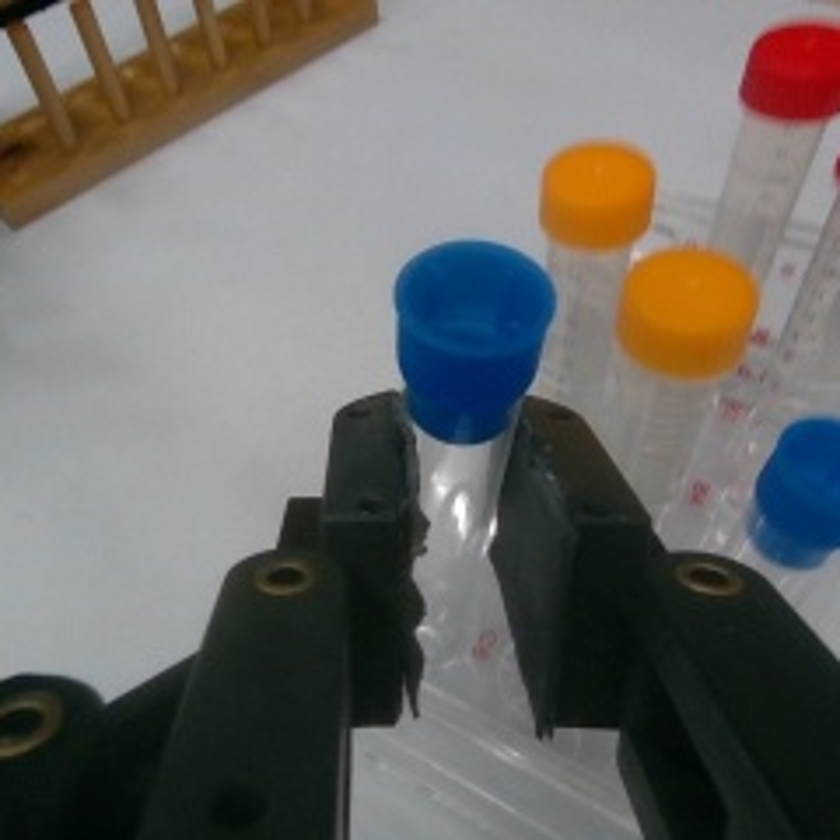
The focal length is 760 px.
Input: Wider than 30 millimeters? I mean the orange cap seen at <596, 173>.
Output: no
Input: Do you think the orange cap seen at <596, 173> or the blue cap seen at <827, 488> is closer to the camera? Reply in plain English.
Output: For the orange cap seen at <596, 173> versus the blue cap seen at <827, 488>, closer to the camera is the blue cap.
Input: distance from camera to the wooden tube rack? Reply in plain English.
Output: Relative to the camera, the wooden tube rack sits at a depth of 363 millimeters.
